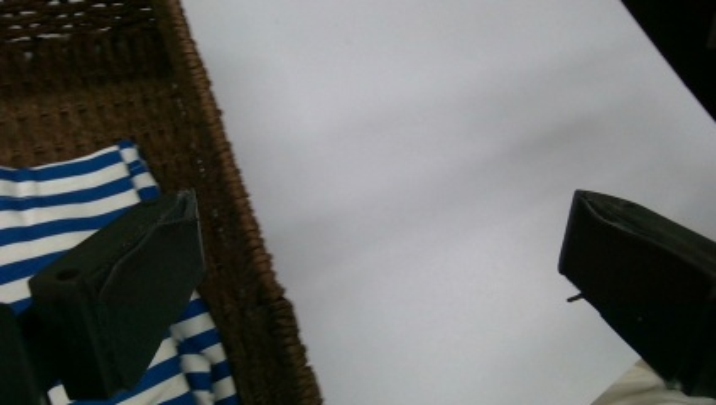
| true distance the spot at pixel (x=78, y=71) to the spot at pixel (x=22, y=78) | 3.0 centimeters. |
| camera-to-spot at pixel (x=22, y=78) distance | 23.4 centimeters. |
| the spot at pixel (x=147, y=323) or the spot at pixel (x=48, y=124) farther away | The spot at pixel (x=48, y=124). |
| depth at the spot at pixel (x=162, y=218) | 7.4 centimeters. |
